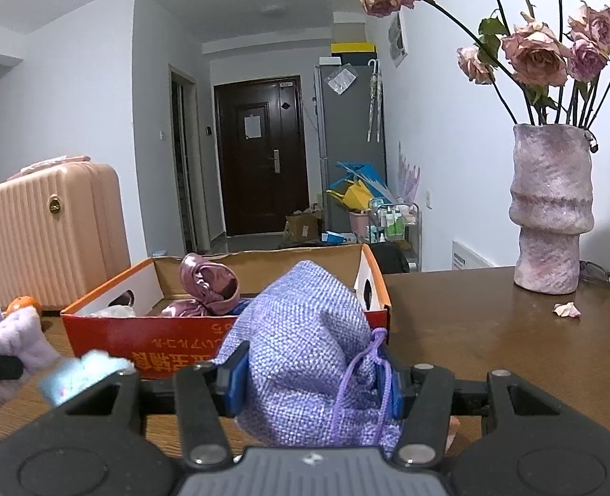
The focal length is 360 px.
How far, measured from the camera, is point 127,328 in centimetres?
29.1

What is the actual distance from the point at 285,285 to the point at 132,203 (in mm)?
2811

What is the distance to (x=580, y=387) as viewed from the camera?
8.77 inches

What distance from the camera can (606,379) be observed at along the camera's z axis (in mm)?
220

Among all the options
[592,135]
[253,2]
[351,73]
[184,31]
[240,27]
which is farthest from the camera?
[240,27]

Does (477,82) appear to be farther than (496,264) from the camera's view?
No

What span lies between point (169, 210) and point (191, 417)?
11.070 ft

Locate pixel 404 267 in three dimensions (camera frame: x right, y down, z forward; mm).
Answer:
(326, 63, 1140)

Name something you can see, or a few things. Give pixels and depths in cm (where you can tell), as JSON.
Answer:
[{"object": "purple woven drawstring pouch", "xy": [309, 351], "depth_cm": 11.0}, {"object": "lilac roll", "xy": [13, 351]}]

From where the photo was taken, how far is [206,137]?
418.7cm

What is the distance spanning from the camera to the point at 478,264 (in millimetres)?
1136

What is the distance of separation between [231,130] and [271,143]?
0.570 meters

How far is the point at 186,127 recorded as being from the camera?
12.344 ft

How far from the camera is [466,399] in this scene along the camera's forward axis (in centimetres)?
8.5

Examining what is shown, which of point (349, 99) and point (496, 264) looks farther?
point (349, 99)

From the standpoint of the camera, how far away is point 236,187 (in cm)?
473.2

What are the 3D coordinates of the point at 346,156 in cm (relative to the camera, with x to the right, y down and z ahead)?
(33.9, -76.6, 289.3)

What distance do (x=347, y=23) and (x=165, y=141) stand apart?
219.3 cm
